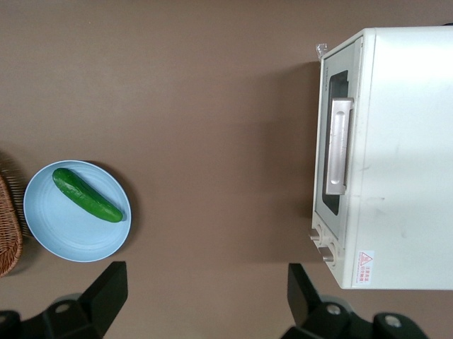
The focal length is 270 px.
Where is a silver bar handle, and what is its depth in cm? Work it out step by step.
Pixel: (342, 105)
Endpoints: (334, 194), (342, 98)
Size in the image = √((342 - 334)² + (194 - 98)²) = 96 px
Real size ≈ 13.2 cm
Distance = focal length · real size / size in the image = 270 · 13.2 / 96 = 37.1 cm
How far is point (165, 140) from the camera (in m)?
0.562
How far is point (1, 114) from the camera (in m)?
0.552
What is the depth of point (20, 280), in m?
0.629
